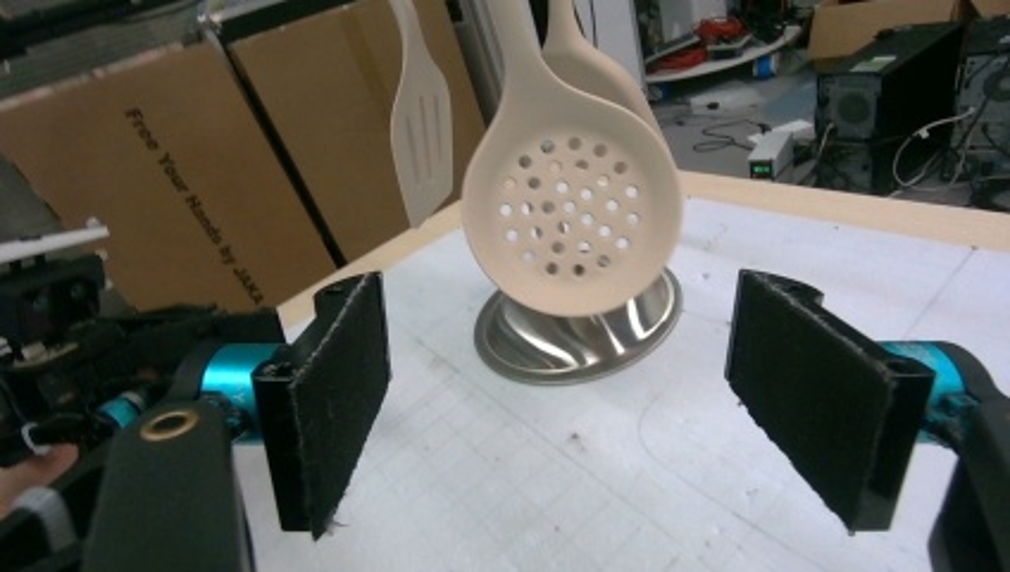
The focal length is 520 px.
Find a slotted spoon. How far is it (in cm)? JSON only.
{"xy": [575, 225], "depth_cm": 27.8}
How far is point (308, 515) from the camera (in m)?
0.070
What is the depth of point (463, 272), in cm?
46.6
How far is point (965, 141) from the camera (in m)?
1.351
